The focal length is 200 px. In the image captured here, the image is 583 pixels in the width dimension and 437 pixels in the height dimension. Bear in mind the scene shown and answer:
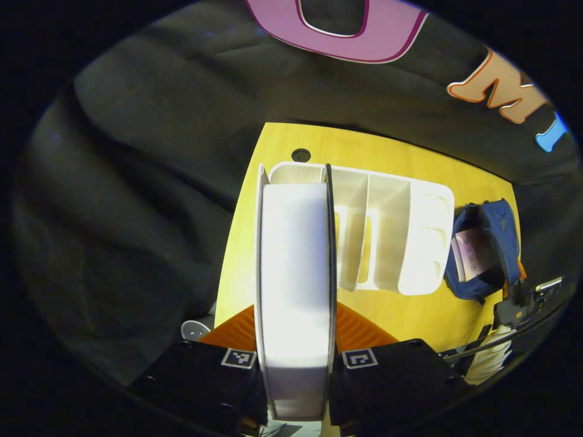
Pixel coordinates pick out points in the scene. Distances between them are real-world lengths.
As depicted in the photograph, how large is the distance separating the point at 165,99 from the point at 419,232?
0.602m

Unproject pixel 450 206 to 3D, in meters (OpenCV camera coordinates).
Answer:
(0.322, -0.029, 0.299)

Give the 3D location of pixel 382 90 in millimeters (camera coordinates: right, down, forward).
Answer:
(200, -330, 309)

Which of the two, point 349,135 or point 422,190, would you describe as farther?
point 349,135

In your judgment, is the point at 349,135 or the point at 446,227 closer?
the point at 446,227

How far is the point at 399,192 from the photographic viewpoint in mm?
360

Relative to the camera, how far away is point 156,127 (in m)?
0.333

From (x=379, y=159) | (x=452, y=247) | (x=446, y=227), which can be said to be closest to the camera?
(x=446, y=227)

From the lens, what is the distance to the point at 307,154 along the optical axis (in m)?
0.543

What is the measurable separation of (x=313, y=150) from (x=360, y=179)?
10.15 inches

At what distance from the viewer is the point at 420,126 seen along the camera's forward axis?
1.302 feet

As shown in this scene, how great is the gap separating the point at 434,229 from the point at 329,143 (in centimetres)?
41.1

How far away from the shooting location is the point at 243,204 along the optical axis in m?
0.503

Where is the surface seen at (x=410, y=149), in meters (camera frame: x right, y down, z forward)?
(0.397, -0.270, 0.529)

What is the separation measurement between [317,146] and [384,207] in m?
0.289

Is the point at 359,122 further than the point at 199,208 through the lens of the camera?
No

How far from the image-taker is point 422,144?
48.5cm

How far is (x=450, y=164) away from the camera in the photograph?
0.504m

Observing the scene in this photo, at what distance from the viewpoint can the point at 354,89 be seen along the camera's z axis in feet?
1.103

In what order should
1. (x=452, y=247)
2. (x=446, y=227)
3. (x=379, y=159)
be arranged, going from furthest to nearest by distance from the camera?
1. (x=379, y=159)
2. (x=452, y=247)
3. (x=446, y=227)

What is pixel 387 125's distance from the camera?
17.83 inches

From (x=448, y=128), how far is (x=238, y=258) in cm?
70.1

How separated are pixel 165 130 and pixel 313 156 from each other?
419 millimetres
